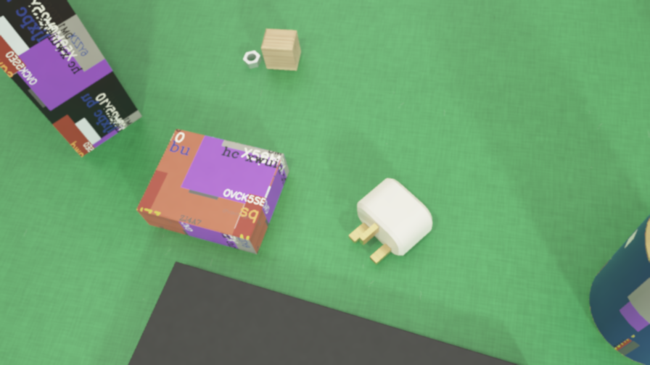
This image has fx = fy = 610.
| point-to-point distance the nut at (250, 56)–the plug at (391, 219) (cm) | 20.8 |
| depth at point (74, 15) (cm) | 40.3 |
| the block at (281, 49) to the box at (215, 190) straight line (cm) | 13.4 |
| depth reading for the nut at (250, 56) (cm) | 52.6 |
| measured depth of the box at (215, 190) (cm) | 43.8 |
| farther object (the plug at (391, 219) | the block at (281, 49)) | block |
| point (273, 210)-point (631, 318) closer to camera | point (631, 318) |
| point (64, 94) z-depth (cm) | 44.2 |
